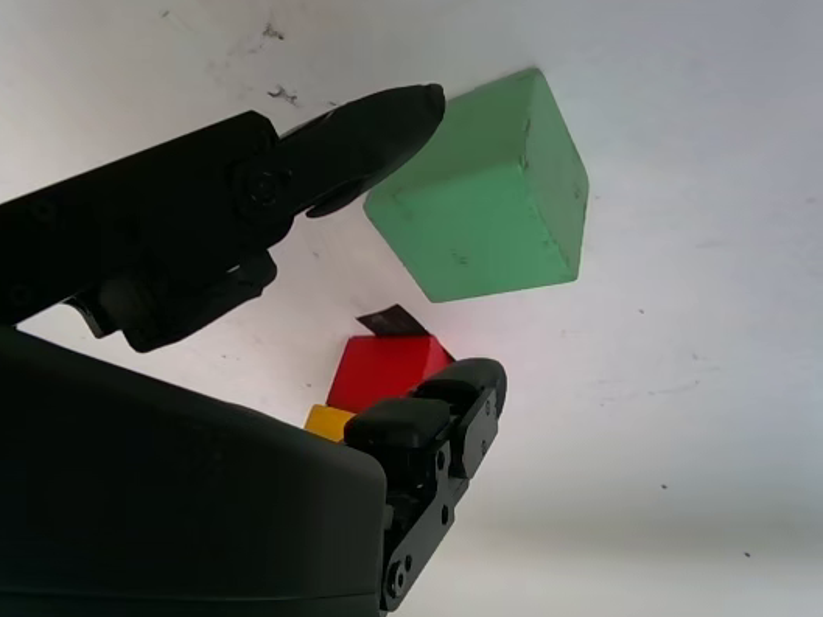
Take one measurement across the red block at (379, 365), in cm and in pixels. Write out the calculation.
True size ≈ 5.6 cm
Opposite edges: (333, 383), (439, 343)
Size in pixels = √((439 - 333)² + (383 - 343)²) = 113 px
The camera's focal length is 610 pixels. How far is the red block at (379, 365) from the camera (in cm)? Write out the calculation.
Distance = focal length · true size / size in pixels = 610 · 5.6 / 113 = 30.2 cm
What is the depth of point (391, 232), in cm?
18.5
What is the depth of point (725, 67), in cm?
16.6
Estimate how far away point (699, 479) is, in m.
0.324
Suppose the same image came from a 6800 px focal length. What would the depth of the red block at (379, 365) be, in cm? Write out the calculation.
Distance = focal length · true size / size in pixels = 6800 · 5.6 / 113 = 337.0 cm
